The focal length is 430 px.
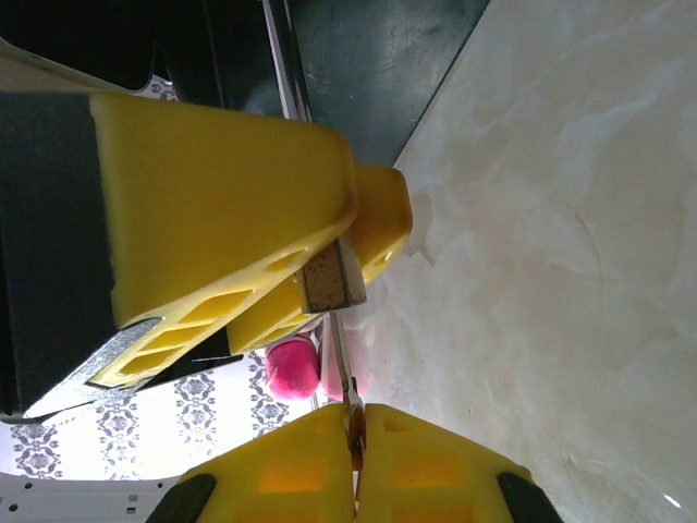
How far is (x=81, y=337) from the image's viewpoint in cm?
6.4

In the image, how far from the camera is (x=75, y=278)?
0.210ft

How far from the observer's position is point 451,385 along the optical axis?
5.58 inches

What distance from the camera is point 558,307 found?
0.087m

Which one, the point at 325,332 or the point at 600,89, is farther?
the point at 325,332

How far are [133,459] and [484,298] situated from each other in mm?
804

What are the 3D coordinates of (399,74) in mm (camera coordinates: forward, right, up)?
(141, 17, 63)

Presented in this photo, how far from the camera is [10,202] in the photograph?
0.071 metres

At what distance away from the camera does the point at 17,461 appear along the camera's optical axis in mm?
708

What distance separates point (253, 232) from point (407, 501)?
0.142 feet

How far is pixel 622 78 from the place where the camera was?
6.9 centimetres

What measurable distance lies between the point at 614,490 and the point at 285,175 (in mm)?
77

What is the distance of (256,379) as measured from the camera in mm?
785

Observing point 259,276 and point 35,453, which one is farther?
point 35,453

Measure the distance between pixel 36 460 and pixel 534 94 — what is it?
90.8 cm

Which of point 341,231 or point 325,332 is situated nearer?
point 341,231

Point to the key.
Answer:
(343, 364)

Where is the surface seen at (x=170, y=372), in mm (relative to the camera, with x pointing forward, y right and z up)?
(121, -50, -30)
